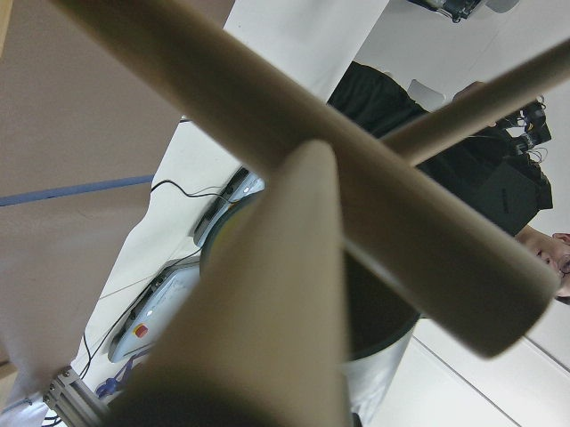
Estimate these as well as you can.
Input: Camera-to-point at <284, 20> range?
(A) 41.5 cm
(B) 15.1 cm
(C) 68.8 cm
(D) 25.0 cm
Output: (C)
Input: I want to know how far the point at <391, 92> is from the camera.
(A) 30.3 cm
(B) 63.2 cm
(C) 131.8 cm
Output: (C)
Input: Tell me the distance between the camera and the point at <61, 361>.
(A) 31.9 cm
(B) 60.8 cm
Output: (B)
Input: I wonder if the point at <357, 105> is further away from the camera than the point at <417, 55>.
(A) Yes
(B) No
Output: (B)
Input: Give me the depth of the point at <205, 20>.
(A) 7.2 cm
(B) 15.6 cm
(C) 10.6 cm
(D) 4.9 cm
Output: (C)
